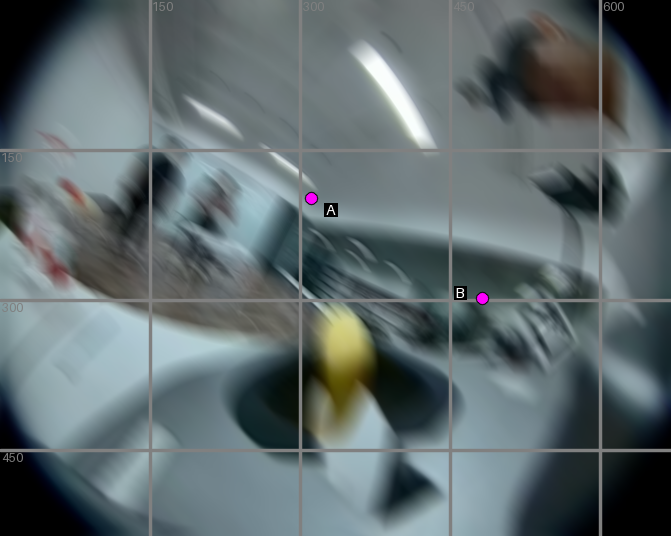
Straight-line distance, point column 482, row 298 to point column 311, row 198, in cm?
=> Roughly 708 centimetres.
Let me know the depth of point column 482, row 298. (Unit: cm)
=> Roughly 453 centimetres.
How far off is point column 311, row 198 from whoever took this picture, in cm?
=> Roughly 502 centimetres.
